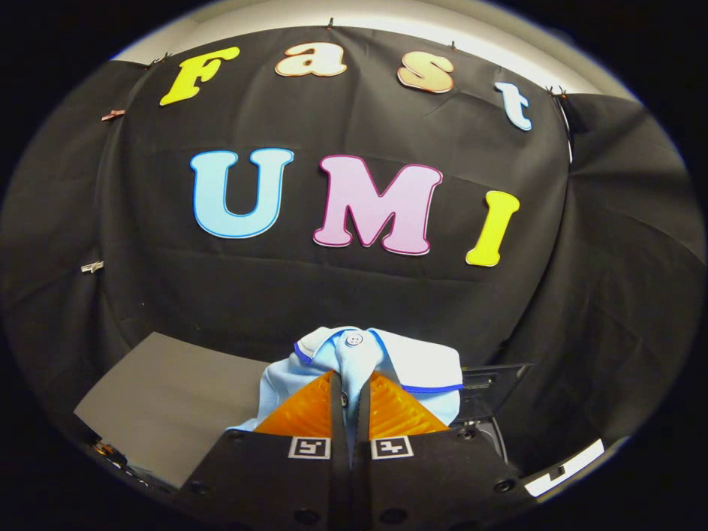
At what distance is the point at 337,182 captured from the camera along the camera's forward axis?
0.663 metres

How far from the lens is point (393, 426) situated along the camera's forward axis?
77 mm

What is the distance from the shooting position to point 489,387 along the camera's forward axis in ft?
1.262

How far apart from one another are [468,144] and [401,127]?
0.727 feet

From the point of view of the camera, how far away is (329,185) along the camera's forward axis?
0.665 m

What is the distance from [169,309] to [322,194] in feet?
2.550

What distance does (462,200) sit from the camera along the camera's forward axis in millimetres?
695

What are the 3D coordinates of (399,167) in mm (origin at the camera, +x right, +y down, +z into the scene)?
(129, -327, 652)

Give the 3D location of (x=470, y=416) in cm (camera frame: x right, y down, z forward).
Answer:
(26.9, 39.4, 41.4)

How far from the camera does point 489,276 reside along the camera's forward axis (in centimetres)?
80.0

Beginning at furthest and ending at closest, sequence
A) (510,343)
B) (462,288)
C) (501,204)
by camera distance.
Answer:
(510,343) → (462,288) → (501,204)

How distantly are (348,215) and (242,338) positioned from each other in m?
0.638

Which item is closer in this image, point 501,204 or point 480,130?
point 480,130

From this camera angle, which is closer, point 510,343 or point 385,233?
point 385,233

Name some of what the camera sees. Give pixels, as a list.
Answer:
- shirt [386, 360]

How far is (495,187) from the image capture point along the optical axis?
26.78 inches

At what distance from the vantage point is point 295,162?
0.629 meters

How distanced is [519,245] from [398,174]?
537mm
